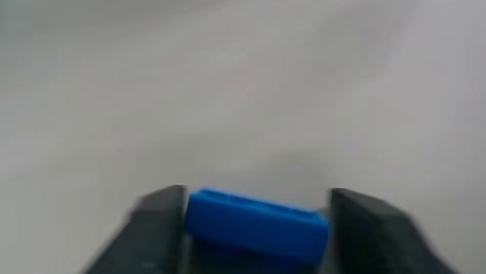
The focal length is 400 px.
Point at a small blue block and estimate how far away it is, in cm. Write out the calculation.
Pixel: (255, 225)
Endpoints: (186, 213), (325, 242)
Apparent size = √((325 - 186)² + (242 - 213)²) = 142 px
Actual size ≈ 3.3 cm
Depth = focal length · actual size / apparent size = 400 · 3.3 / 142 = 9.3 cm
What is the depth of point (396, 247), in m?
0.07
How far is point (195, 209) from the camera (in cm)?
9.4
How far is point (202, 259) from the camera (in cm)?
10.1
